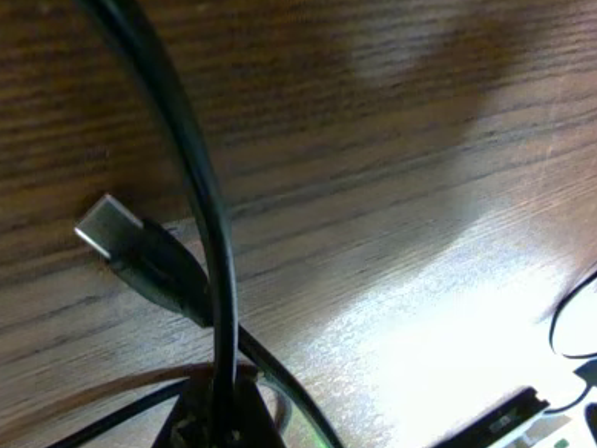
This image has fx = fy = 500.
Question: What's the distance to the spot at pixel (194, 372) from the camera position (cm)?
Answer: Approx. 12.2 cm

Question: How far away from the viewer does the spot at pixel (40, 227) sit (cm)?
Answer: Approx. 7.0 cm

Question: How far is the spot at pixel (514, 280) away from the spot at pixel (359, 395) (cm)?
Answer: Approx. 8.2 cm

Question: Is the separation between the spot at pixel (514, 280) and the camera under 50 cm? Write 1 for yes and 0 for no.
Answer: 1

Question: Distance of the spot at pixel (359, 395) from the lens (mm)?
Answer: Approx. 207 mm

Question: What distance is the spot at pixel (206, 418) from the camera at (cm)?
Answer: Approx. 7.3 cm

